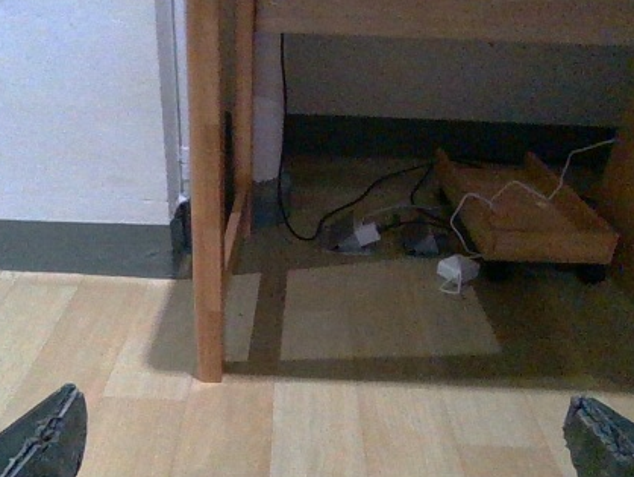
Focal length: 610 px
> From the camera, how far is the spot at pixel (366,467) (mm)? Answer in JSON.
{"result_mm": 730}
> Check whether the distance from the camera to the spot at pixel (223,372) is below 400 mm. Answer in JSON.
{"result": false}
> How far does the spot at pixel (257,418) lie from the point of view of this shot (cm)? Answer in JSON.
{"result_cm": 78.9}
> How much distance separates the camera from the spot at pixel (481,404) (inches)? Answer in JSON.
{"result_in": 33.4}
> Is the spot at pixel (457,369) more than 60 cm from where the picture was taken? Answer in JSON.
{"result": true}
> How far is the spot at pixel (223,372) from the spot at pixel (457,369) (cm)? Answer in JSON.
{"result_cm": 34.9}
